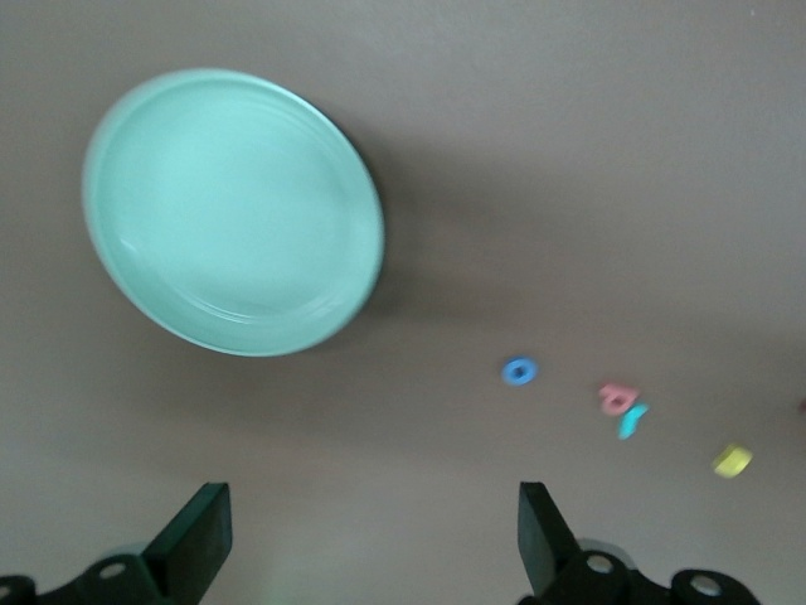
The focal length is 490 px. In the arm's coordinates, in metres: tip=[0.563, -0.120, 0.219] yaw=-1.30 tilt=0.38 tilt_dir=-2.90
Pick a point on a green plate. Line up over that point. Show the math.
Green plate: pixel (233, 214)
Spot straight below the gripper: (394, 254)
Error right in the picture ≈ -0.114 m
Error up in the picture ≈ 0.034 m
Picture right, in the arm's axes = (cos(yaw), sin(yaw)) = (cos(-1.30), sin(-1.30)) = (0.267, -0.964)
Picture up, in the arm's axes = (-sin(yaw), cos(yaw)) = (0.964, 0.267)
Move = error right · picture right + error up · picture up = -0.114 · (0.267, -0.964) + 0.034 · (0.964, 0.267) = (0.002, 0.119) m
New position = tip + move = (0.563, -0.120) + (0.002, 0.119) = (0.565, -0.001) m
Length of the move = √(0.002² + 0.119²) = 0.119 m
Lined up already (within 0.02 m)? 0.119 ≥ 0.02, so no
